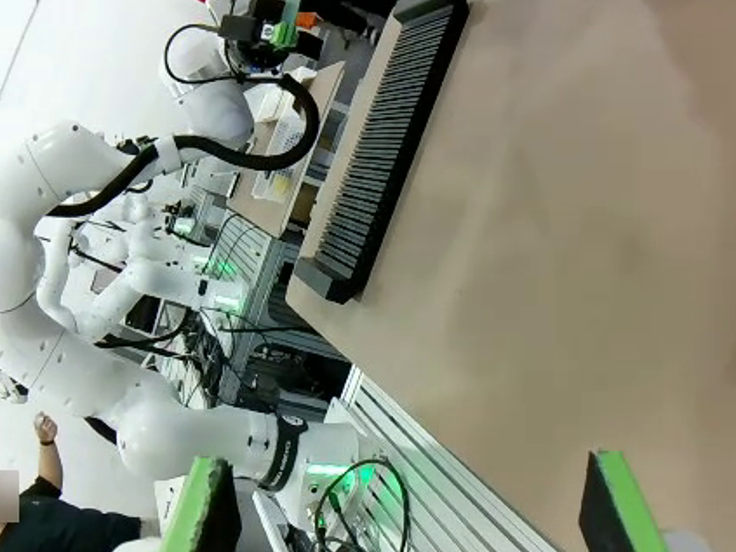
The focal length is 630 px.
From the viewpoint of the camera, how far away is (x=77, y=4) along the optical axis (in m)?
4.181

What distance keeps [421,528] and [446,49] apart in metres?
0.665

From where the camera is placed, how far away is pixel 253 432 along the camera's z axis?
3.134 ft

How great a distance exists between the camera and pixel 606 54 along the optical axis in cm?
53.3

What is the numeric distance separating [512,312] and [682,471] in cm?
23.7

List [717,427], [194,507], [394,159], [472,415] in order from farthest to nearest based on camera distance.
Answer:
[394,159], [472,415], [717,427], [194,507]

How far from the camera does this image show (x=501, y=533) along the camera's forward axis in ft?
2.252

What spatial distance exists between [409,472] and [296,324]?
124.2cm

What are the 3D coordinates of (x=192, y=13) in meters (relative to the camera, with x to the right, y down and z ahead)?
(-1.419, -2.107, 4.602)

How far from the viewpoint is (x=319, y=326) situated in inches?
37.75

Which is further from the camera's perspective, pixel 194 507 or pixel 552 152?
pixel 552 152

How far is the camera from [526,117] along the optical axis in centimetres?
62.6

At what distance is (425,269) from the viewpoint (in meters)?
0.722

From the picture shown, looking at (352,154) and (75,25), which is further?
(75,25)

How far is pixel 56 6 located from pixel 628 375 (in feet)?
16.382

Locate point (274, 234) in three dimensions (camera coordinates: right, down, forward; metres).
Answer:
(-0.295, -0.131, 1.947)

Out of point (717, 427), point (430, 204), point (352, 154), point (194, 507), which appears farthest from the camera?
point (352, 154)

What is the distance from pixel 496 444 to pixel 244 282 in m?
1.645

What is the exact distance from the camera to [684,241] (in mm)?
403

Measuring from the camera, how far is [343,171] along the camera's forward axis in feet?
3.451

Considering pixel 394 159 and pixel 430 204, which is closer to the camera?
pixel 430 204

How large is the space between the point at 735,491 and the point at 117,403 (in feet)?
2.643

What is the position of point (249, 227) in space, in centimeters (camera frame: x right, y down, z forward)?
(-44.1, -18.2, 230.1)
